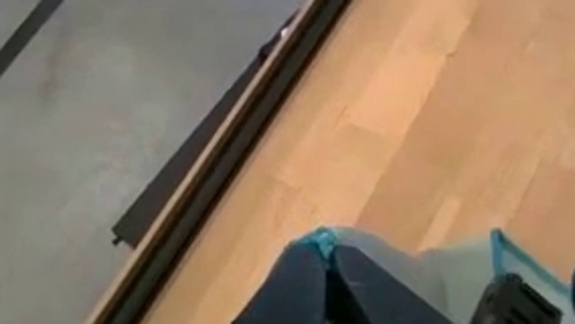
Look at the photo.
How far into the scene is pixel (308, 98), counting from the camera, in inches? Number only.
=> 20.7
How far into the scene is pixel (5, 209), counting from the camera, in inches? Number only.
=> 60.3
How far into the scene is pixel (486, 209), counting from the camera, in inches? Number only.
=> 17.8
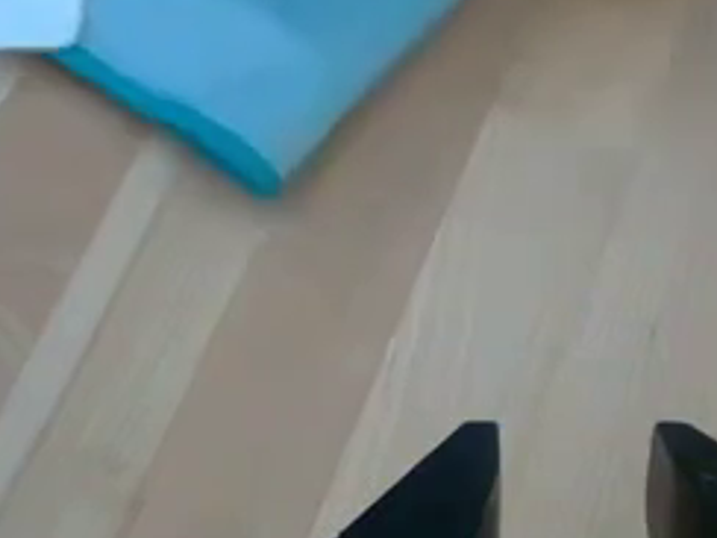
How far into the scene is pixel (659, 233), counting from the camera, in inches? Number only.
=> 10.5
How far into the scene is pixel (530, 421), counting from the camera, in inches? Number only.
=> 10.0
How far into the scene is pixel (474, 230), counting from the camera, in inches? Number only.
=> 10.8
